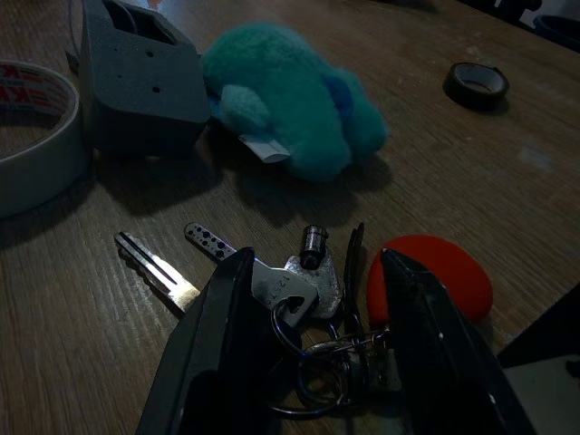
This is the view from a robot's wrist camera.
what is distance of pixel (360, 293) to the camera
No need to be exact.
That's 14 cm.
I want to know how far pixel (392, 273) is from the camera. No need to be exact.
Its depth is about 10 cm.
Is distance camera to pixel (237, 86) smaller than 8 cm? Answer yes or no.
no
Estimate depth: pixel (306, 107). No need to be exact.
It's roughly 15 cm from the lens.
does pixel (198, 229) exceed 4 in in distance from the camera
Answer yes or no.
yes
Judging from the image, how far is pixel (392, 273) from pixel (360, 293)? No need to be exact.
Looks like 4 cm.
